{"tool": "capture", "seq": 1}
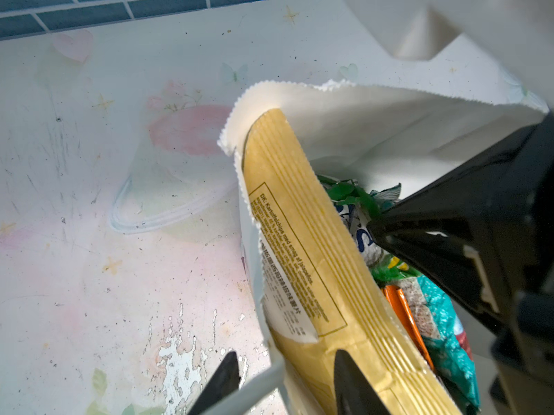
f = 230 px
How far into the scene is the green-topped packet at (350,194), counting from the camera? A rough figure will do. about 17 centimetres
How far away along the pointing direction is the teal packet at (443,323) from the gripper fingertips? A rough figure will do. about 4 centimetres
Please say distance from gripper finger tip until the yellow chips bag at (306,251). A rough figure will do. about 4 centimetres
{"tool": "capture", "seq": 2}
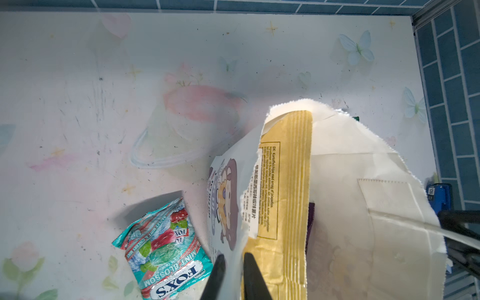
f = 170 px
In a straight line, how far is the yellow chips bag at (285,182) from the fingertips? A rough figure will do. about 6 centimetres
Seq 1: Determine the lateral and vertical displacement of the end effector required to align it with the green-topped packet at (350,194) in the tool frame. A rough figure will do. 5 centimetres to the right and 3 centimetres up
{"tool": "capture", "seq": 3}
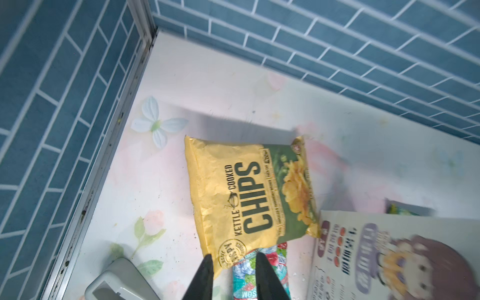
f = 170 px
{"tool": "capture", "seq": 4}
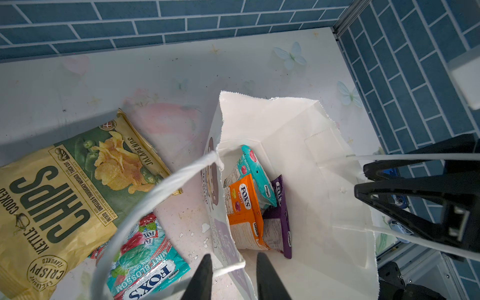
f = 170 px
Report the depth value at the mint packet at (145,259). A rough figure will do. about 32 centimetres
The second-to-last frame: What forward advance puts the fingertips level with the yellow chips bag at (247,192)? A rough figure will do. about 17 centimetres
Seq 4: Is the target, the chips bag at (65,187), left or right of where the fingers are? left
